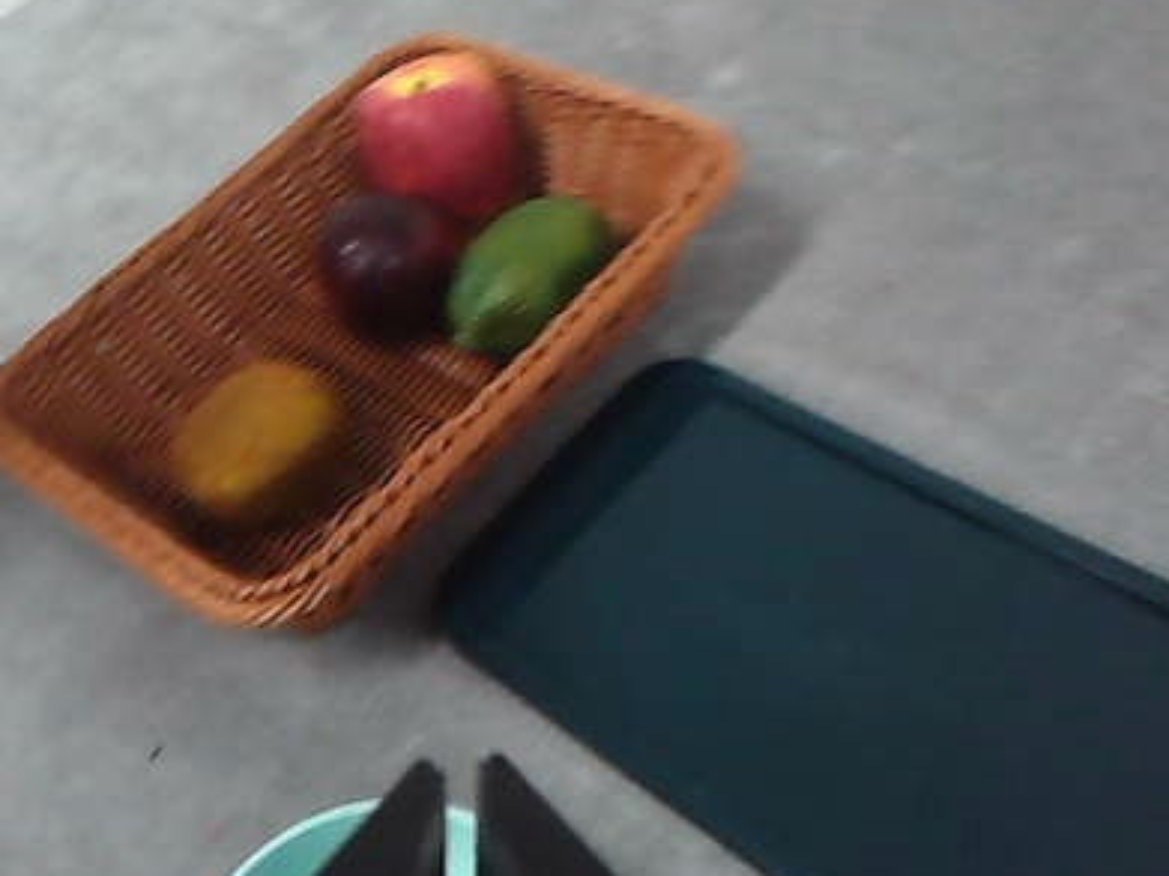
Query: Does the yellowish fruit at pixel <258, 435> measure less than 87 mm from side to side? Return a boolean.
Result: true
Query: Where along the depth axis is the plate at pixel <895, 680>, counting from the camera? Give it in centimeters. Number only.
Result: 45.1
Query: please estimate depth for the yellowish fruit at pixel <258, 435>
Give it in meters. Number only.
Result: 0.508
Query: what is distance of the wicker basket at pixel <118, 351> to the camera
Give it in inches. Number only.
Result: 22.6
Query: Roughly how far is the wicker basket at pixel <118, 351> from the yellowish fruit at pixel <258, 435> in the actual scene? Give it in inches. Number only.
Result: 4.1
